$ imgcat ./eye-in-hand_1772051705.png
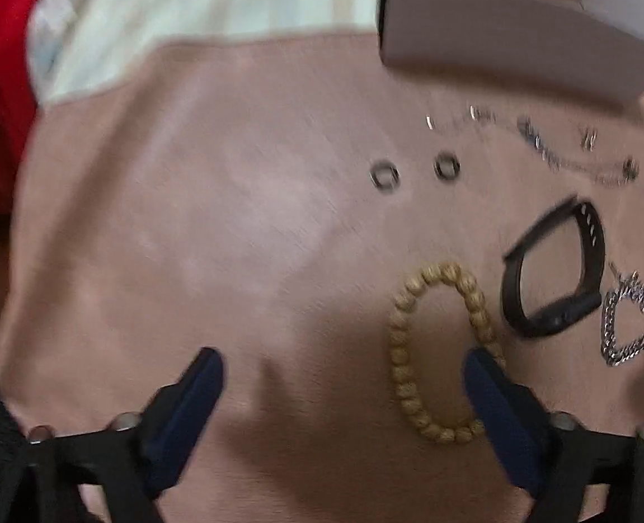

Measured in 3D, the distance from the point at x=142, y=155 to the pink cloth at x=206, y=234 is 66 mm.
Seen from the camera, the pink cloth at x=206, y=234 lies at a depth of 168 mm.
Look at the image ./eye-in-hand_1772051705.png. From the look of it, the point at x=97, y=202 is 171 mm from the camera.
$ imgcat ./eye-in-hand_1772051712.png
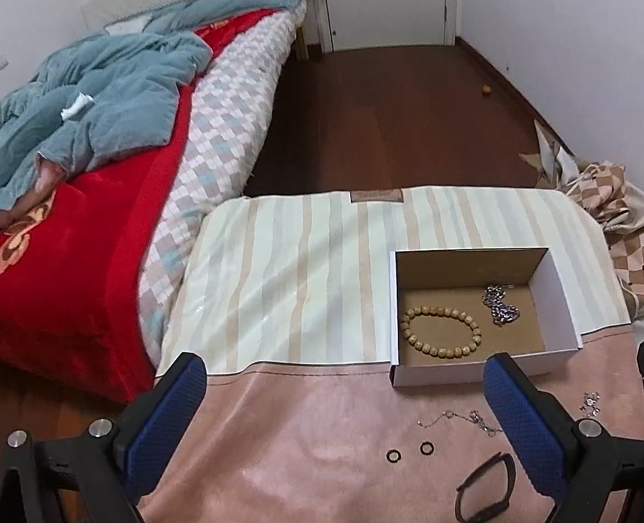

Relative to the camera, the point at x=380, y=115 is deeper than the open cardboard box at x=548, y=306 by 1130 mm.
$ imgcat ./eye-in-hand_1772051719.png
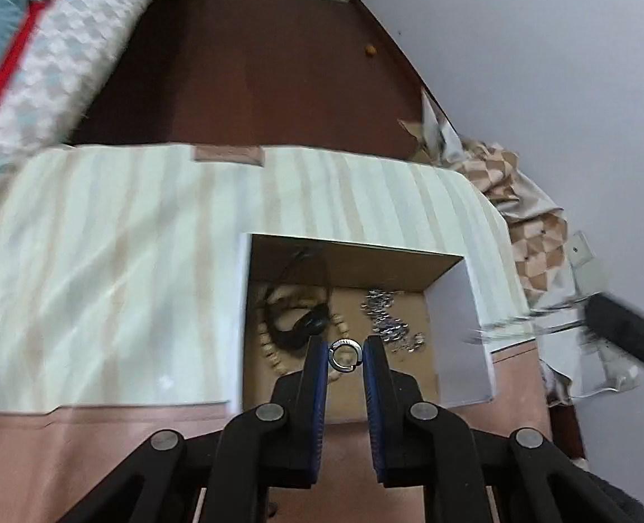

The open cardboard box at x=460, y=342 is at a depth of 263 mm.
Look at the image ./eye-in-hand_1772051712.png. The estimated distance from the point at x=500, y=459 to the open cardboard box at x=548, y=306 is 169 mm.
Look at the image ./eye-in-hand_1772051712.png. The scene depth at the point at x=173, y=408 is 85 mm.
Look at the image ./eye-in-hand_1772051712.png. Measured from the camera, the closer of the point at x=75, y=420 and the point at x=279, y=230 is the point at x=279, y=230.
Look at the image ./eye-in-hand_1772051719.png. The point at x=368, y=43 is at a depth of 1525 mm.
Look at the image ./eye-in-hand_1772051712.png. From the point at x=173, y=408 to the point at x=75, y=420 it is 1117 mm.
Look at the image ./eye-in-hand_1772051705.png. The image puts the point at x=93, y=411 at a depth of 167 mm.
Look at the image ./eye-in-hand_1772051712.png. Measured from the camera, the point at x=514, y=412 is 80 mm away.
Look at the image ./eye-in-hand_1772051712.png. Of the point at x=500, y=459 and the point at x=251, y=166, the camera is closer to the point at x=500, y=459.
